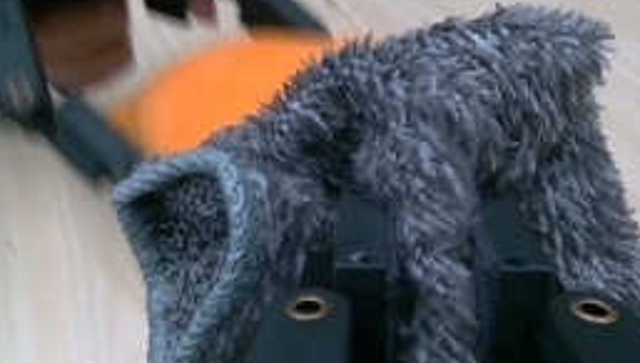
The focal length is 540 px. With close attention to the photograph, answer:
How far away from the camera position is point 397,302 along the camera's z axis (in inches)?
3.02

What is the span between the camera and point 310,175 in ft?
0.312

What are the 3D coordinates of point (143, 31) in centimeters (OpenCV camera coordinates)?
(-12.5, -10.8, 39.9)

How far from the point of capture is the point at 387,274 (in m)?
0.070

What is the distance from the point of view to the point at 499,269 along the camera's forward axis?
0.069 m

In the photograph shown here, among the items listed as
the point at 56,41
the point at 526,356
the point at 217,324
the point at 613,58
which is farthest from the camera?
the point at 613,58

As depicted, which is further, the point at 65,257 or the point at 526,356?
the point at 65,257

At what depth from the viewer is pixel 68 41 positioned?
20.6cm

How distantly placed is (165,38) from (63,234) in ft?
0.585

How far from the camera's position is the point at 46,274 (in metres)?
0.243

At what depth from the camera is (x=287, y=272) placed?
9.1 centimetres

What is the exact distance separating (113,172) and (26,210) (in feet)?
0.512

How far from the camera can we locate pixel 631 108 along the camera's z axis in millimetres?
280

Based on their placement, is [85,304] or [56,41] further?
[85,304]

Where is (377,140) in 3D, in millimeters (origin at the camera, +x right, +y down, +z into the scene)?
(9, -7, 87)

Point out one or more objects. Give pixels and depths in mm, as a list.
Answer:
- grey fuzzy cloth [424, 170]: 81 mm

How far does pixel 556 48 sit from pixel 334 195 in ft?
0.147

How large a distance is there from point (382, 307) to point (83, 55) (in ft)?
0.605
